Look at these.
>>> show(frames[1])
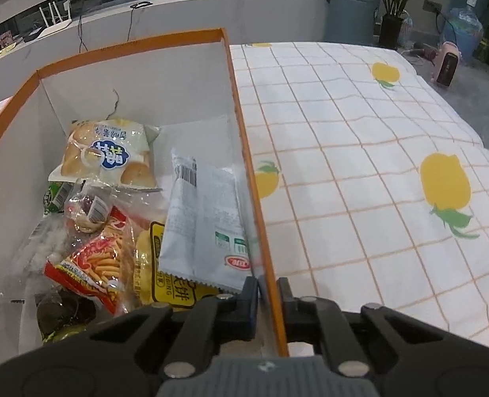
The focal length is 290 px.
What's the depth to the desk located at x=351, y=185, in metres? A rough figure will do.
0.27
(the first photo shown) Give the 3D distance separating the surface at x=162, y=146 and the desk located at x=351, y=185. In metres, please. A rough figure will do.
0.20
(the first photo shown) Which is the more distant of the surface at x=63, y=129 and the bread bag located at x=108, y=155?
surface at x=63, y=129
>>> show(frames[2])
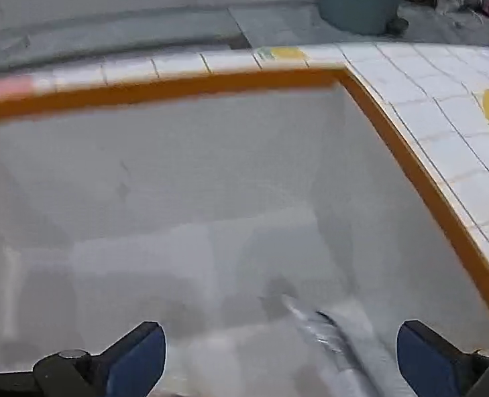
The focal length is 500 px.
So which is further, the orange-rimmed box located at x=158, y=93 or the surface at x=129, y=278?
surface at x=129, y=278
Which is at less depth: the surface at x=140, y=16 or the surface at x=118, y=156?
surface at x=118, y=156
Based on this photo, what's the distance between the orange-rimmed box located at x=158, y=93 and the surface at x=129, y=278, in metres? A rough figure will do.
0.11
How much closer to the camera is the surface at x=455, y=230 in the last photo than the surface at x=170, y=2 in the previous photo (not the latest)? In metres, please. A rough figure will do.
0.99
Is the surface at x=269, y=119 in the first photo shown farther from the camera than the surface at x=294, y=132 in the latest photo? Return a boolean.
True
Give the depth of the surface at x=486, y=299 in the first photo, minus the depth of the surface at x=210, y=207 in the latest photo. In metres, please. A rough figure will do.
-0.12
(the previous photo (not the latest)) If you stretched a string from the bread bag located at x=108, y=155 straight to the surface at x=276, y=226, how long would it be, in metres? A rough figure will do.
0.16
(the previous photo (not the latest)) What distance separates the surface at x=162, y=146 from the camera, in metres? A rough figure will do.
0.30
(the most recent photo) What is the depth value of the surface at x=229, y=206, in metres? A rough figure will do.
0.31
